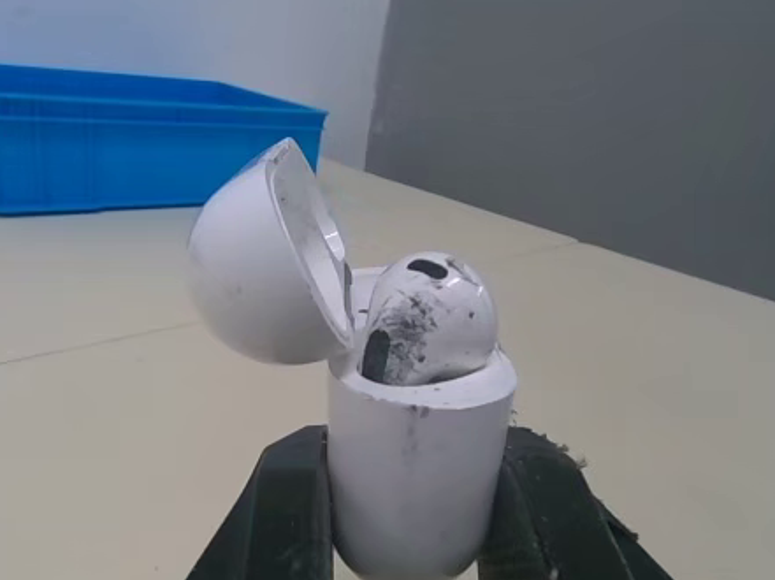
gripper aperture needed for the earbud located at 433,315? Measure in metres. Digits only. 0.014
